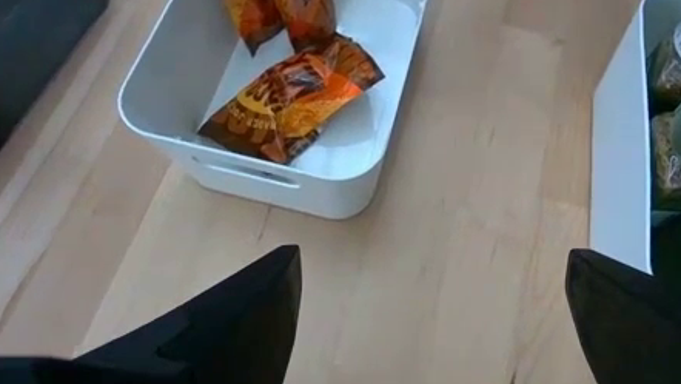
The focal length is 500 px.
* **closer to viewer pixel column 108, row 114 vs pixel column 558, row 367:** Pixel column 558, row 367
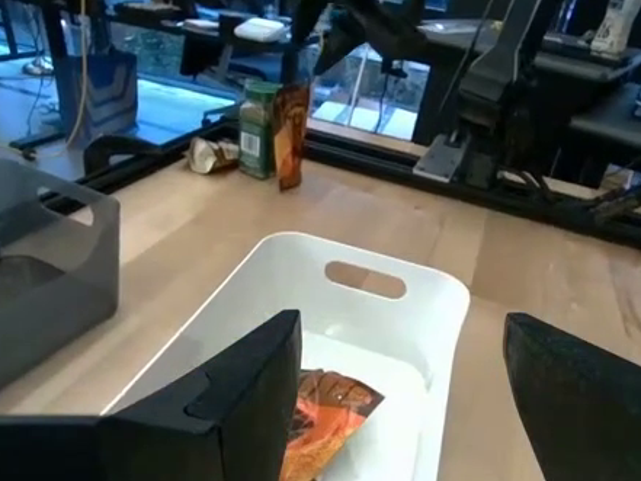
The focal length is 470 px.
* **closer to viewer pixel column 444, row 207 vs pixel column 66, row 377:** Pixel column 66, row 377
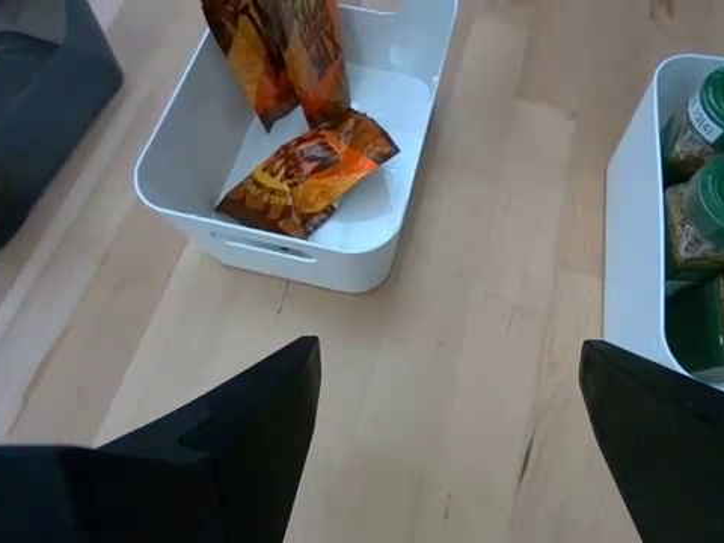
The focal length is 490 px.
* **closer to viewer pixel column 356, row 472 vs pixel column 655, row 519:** Pixel column 655, row 519
